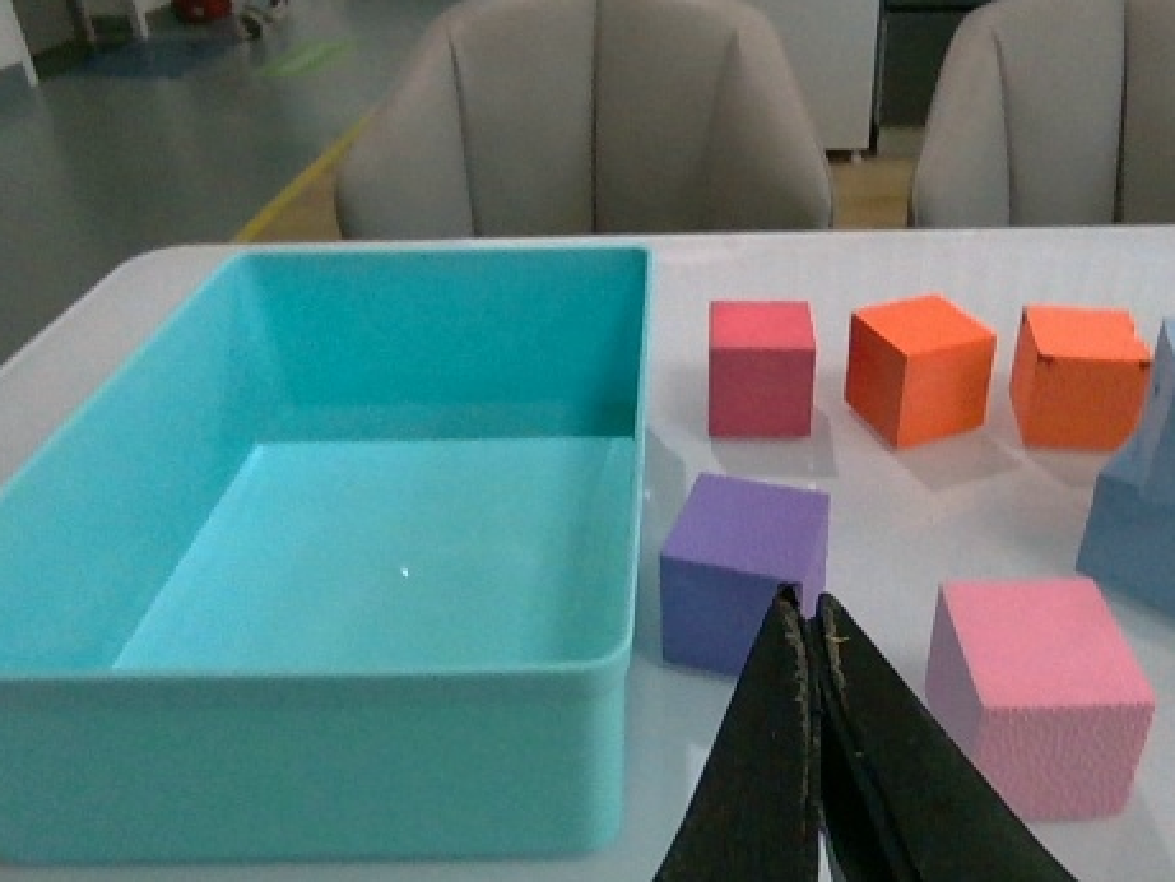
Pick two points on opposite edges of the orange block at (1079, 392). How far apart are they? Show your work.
Physical size ≈ 7.8 cm
Edge pixels: (1076, 446), (1084, 308)
Apparent size = sqrt((1084 - 1076)^2 + (446 - 308)^2) = 138 px
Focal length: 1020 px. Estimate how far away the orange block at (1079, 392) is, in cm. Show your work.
Distance from the camera = focal length * physical size / apparent size = 1020 * 7.8 / 138 = 57.7 cm
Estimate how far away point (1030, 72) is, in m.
1.011
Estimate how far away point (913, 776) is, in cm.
7.3
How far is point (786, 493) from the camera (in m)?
0.436
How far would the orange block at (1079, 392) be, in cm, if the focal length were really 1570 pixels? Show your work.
Distance from the camera = focal length * physical size / apparent size = 1570 * 7.8 / 138 = 88.7 cm
